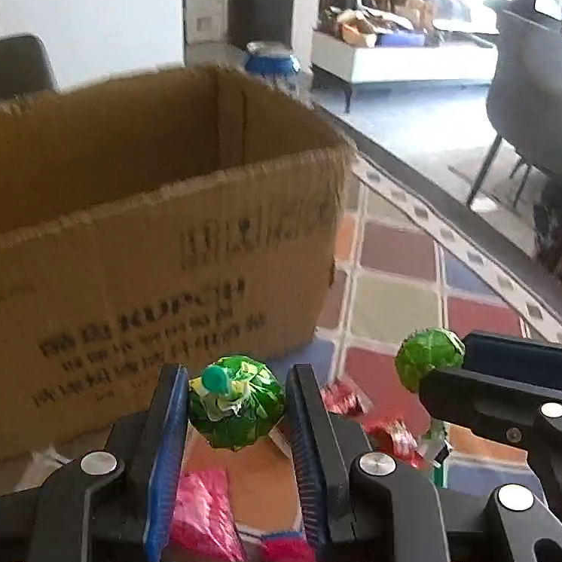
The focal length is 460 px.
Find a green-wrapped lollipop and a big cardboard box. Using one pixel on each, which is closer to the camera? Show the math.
Green-wrapped lollipop: at (235, 401), depth ≈ 10.6 cm
Big cardboard box: at (47, 248), depth ≈ 15.8 cm
Comparison: 10.6 < 15.8
Answer: green-wrapped lollipop
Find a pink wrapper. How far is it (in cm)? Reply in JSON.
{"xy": [202, 524], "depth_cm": 19.2}
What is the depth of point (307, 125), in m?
0.240
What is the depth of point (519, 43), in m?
1.032
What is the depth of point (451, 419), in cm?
12.7
